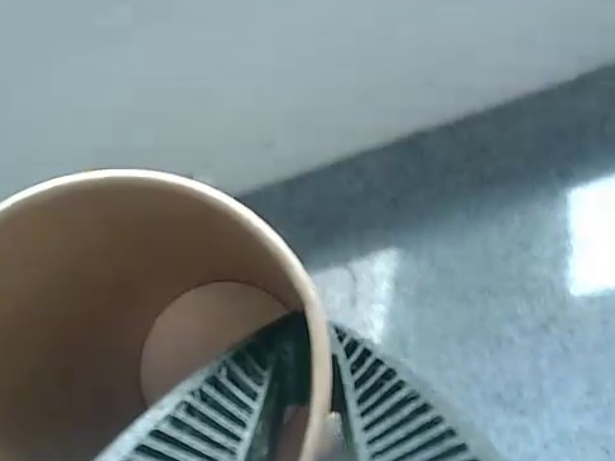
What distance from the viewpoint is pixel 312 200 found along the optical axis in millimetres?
534

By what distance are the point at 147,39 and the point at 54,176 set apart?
0.475 ft

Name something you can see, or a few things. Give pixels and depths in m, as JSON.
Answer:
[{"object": "smooth brown paper cup", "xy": [83, 305], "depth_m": 0.156}]

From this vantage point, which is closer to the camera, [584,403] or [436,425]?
[436,425]

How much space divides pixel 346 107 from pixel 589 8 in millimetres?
204

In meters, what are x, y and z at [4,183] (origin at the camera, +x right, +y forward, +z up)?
(-0.230, 0.452, 0.036)

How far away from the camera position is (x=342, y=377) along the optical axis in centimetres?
10.9

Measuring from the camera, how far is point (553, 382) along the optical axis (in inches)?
14.60

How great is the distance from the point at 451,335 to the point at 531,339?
0.182ft

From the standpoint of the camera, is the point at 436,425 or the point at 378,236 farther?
the point at 378,236

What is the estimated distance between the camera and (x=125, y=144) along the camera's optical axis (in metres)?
0.446

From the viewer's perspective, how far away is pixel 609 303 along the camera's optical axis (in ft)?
1.261

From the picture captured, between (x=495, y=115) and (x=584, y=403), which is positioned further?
(x=495, y=115)

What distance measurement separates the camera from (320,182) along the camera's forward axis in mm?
525

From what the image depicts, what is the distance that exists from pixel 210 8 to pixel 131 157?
14.3cm

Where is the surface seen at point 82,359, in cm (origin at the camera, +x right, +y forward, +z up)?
(-6.1, 16.1, -3.5)

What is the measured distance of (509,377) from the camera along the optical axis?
38.3 cm

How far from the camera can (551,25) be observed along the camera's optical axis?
1.440 ft
